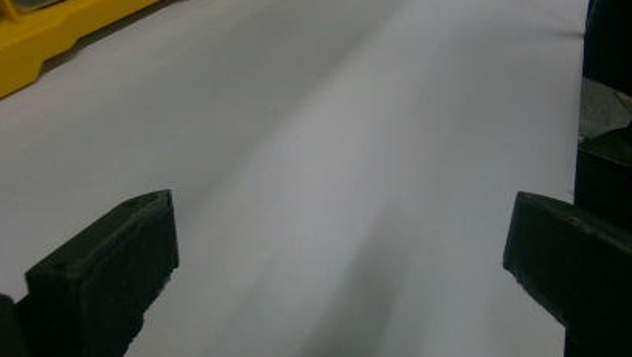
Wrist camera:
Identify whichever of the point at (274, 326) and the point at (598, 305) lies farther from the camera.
The point at (274, 326).

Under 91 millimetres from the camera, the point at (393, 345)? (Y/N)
N.

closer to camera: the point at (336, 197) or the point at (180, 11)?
The point at (336, 197).

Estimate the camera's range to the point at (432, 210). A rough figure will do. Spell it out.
One hundred seventy-seven millimetres.

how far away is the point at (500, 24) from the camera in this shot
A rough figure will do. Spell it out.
Three hundred eleven millimetres.

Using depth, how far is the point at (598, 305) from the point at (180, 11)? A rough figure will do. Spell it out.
Two hundred seventy-three millimetres.

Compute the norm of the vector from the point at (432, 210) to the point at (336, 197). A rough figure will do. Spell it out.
Fifty-one millimetres.

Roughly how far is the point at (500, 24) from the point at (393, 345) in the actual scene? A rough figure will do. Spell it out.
Three hundred seven millimetres.

